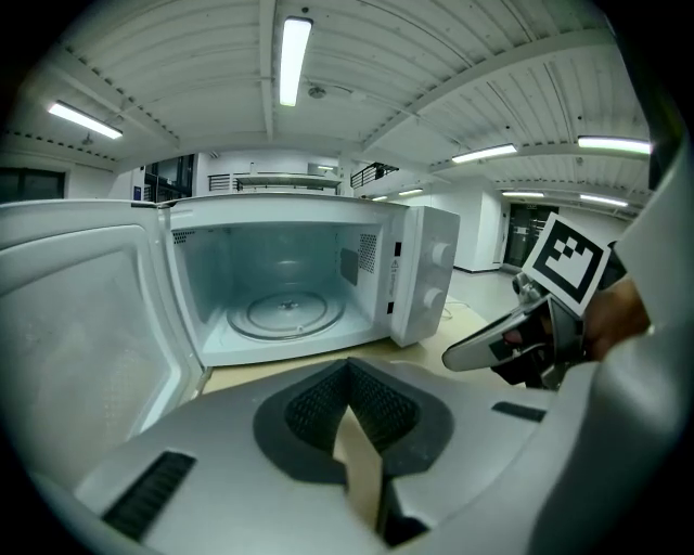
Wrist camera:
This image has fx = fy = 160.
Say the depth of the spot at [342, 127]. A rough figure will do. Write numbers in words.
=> two hundred forty-four centimetres
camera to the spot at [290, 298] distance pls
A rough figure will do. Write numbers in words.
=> thirty-nine centimetres
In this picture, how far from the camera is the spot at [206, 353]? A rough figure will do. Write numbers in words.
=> nineteen centimetres
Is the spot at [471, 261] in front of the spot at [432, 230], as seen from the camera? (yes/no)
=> no
